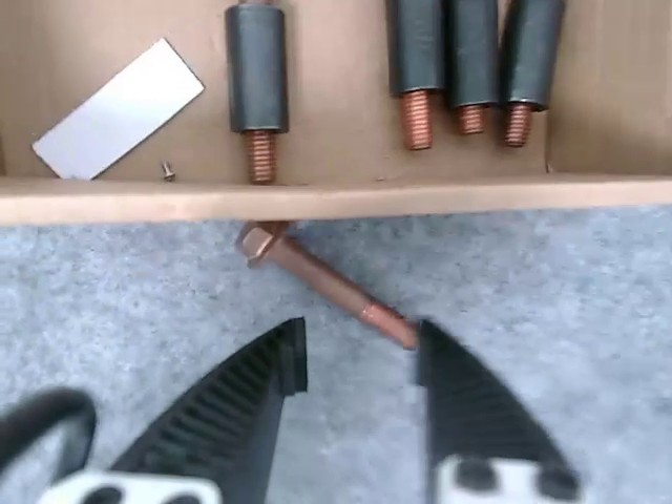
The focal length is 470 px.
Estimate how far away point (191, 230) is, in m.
0.155
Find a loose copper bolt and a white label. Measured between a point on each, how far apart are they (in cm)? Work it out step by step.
Loose copper bolt: pixel (327, 285), depth ~ 15.7 cm
White label: pixel (119, 108), depth ~ 14.2 cm
Gap in the image plane ~ 8.2 cm
Depth gap = 15.7 - 14.2 = 1.5 cm
Straight-line distance = sqrt(gap in the image plane**2 + depth gap**2) = sqrt(8.2**2 + 1.5**2) = 8.3 cm
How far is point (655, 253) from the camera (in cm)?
20.0
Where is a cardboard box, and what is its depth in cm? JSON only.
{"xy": [336, 198], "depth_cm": 9.6}
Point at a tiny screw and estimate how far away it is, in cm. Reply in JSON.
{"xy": [169, 169], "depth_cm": 14.8}
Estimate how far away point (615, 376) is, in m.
0.204
